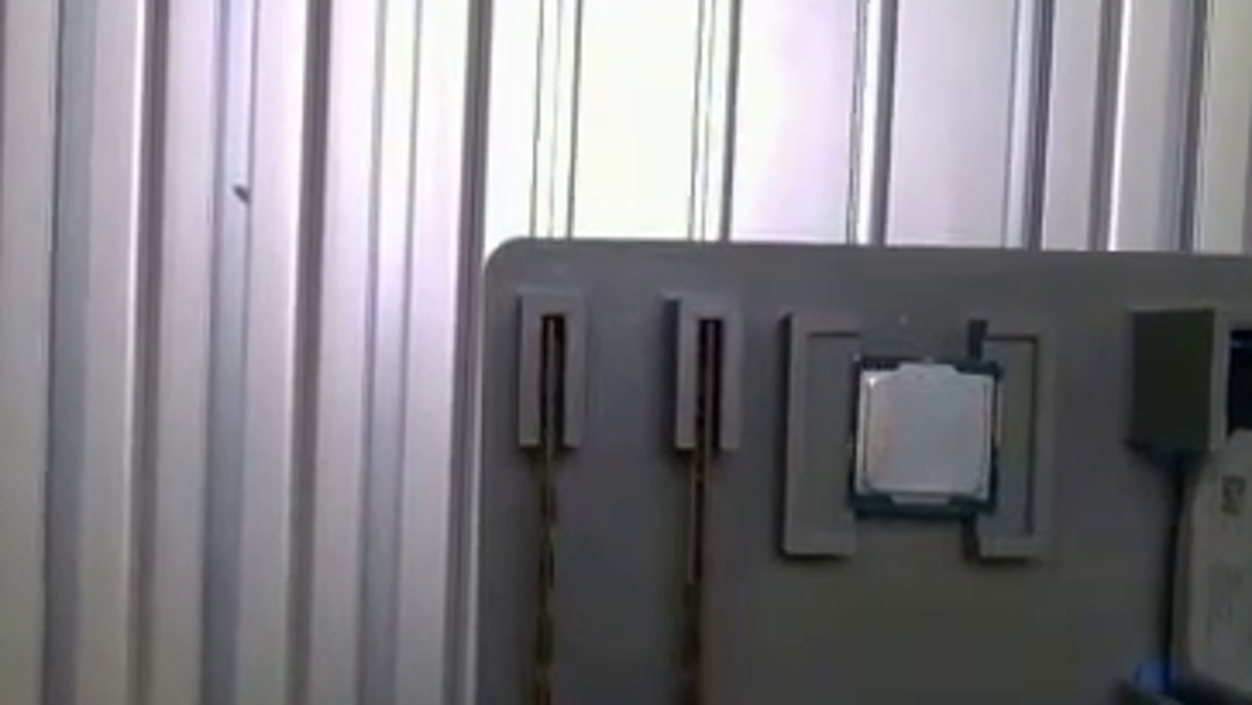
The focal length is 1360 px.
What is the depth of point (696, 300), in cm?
30.9
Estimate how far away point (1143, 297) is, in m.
0.33
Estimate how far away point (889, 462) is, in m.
0.32
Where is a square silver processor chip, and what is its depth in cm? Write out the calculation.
Location: (926, 417)
Endpoints: (925, 362), (925, 510)
Size in pixels = 510 - 362 = 148 px
Physical size: about 3.5 cm
Depth = focal length * physical size / size in pixels = 1360 * 3.5 / 148 = 32.2 cm
